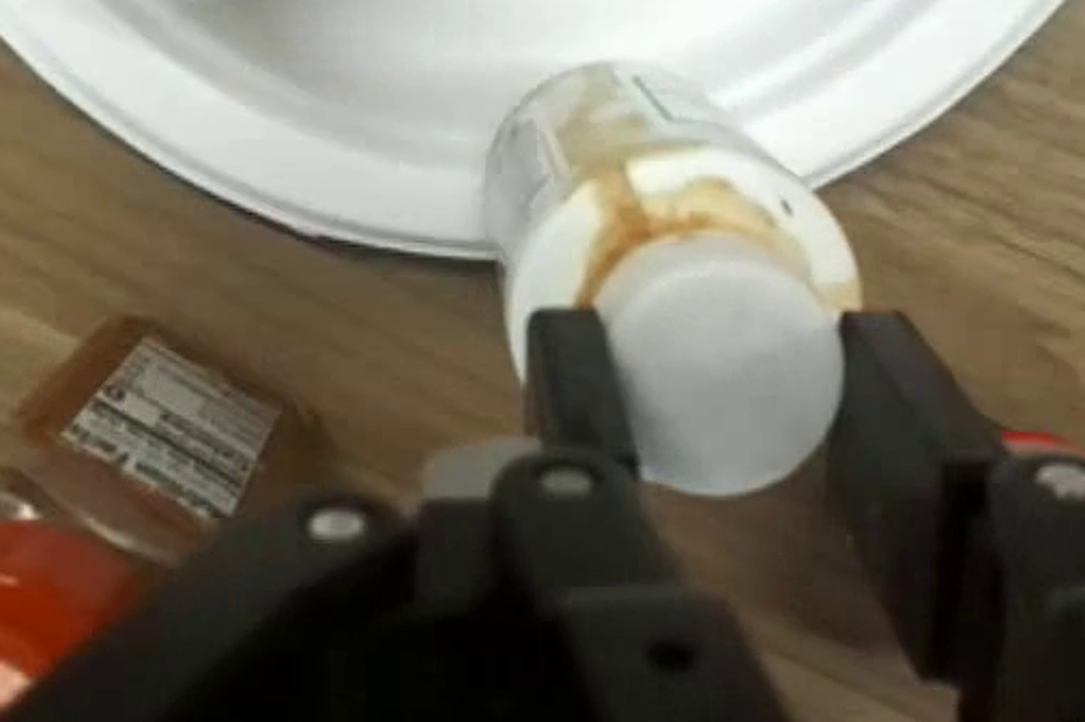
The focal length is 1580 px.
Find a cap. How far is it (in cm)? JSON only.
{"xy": [725, 344], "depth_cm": 16.3}
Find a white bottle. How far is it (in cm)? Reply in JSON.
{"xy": [658, 226], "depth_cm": 17.4}
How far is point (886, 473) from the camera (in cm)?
15.1
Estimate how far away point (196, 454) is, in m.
0.236
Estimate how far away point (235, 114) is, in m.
0.258
